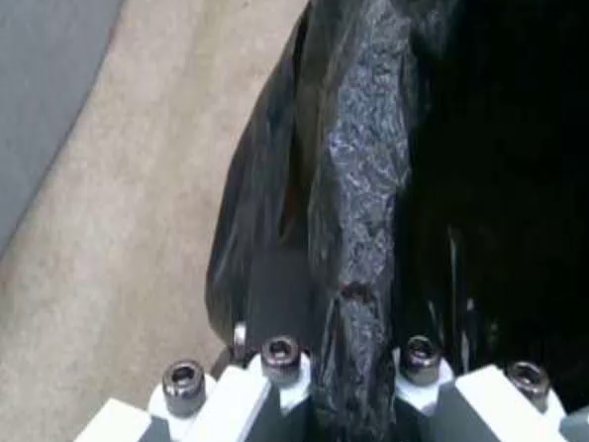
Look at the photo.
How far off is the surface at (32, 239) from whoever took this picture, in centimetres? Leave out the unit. 53.8
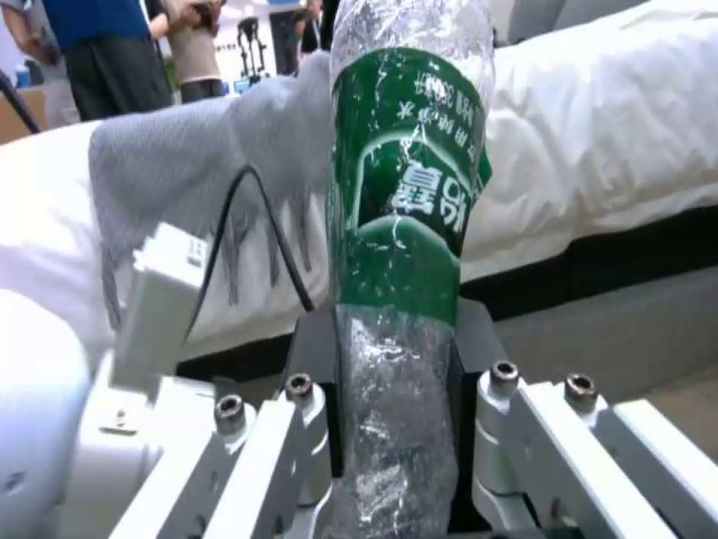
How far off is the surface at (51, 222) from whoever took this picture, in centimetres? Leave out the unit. 51.2
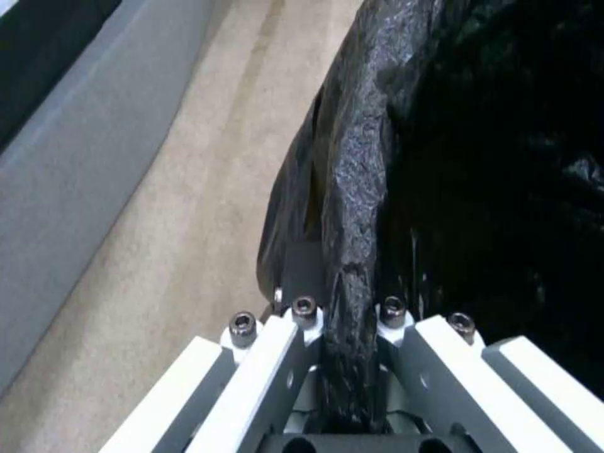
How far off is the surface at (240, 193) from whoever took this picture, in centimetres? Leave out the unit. 56.2
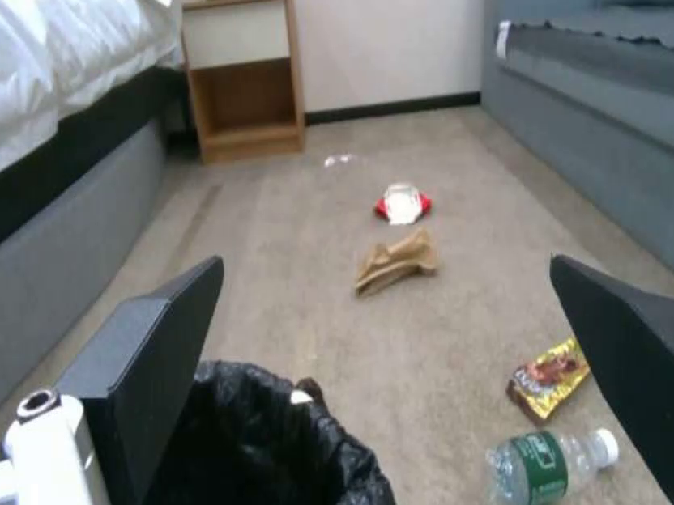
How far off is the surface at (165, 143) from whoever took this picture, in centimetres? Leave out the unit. 155.3
